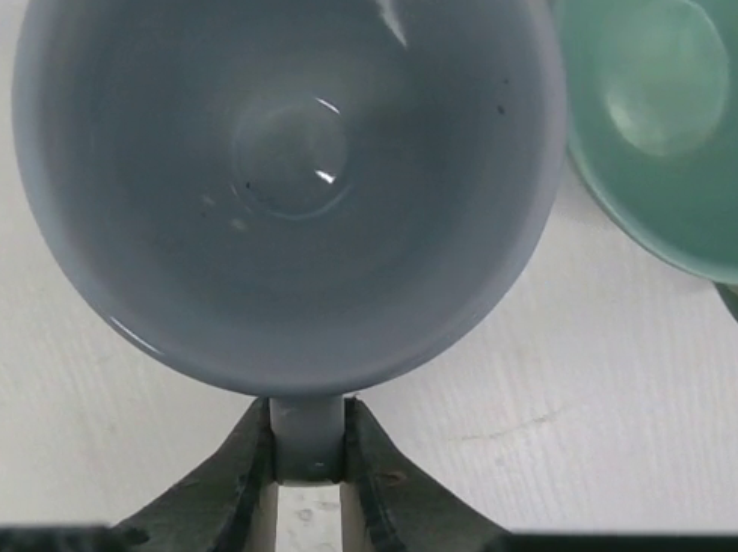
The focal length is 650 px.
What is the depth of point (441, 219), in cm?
12.0
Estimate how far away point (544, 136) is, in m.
0.10
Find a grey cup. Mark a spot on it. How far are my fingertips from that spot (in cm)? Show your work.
Where the fingertips would meet: pixel (310, 412), depth ≈ 14.9 cm
Grey cup: pixel (290, 121), depth ≈ 13.9 cm
Ahead = object depth - fingertip depth = 13.9 - 14.9 = -1.0 cm
Right of the fingertips ≈ -0.4 cm
Down from the fingertips ≈ -6.4 cm
Straight-line distance = √(ahead² + right² + down²) = √((-1.0)² + (-0.4)² + (-6.4)²) = 6.5 cm
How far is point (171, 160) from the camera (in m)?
0.13
